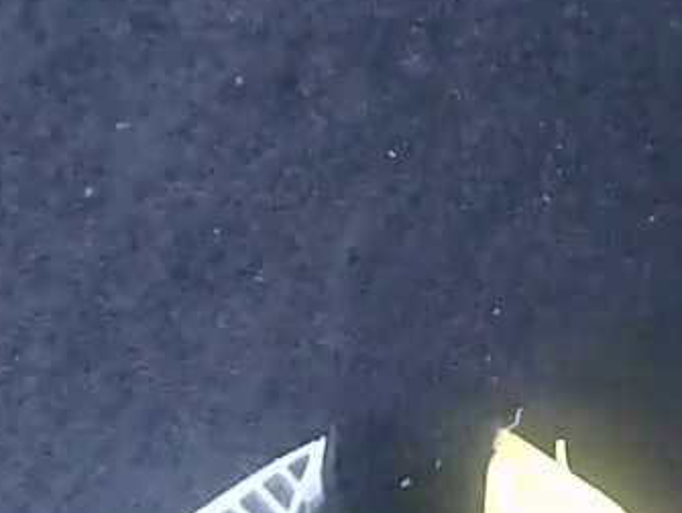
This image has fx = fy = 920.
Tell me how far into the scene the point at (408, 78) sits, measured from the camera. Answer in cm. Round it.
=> 14 cm
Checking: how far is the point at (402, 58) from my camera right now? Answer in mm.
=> 144 mm
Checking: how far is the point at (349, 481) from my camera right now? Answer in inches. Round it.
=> 5 in
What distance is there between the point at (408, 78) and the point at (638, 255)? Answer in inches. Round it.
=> 2 in
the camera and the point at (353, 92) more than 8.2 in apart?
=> No
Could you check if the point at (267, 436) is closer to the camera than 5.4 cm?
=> No
